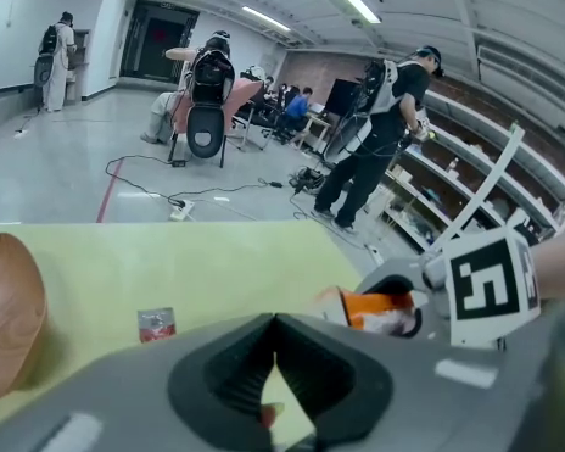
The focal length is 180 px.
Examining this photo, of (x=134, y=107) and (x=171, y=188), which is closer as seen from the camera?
(x=171, y=188)

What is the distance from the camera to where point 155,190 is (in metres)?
1.06

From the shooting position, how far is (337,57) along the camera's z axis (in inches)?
134.79

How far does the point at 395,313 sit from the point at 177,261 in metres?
0.37

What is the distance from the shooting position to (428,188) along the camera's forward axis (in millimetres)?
2313

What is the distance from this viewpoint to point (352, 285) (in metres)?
0.50

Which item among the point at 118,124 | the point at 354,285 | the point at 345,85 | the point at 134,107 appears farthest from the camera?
the point at 345,85

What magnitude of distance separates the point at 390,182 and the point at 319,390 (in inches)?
123.82

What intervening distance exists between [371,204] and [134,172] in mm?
2676

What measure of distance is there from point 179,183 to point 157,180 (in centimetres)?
16.2

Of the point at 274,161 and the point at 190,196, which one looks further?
the point at 274,161

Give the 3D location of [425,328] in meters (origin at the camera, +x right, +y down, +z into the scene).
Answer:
(0.138, 0.098, 0.140)

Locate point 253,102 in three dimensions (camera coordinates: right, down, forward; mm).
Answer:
(-339, -1525, 1998)

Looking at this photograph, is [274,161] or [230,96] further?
[274,161]

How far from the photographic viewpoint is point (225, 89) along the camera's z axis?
1153mm

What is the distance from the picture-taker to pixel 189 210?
3.372 ft

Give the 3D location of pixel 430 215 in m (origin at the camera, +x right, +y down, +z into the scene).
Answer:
(2.251, -0.159, 2.395)

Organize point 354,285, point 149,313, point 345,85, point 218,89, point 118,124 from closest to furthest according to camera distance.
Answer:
point 149,313 → point 354,285 → point 218,89 → point 118,124 → point 345,85

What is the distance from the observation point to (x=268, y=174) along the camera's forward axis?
78.73 inches

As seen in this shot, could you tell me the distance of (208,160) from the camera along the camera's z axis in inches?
66.90

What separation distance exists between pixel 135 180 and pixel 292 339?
1.45 metres

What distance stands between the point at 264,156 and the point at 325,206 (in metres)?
1.25

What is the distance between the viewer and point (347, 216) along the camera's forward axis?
5.264ft
